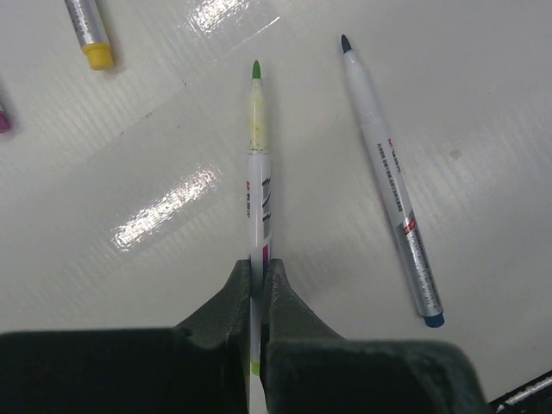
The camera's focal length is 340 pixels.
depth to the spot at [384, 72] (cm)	13.9
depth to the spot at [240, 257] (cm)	15.5
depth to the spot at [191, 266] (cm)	15.6
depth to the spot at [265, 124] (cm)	13.5
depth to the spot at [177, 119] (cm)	14.2
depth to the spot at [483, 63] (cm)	13.9
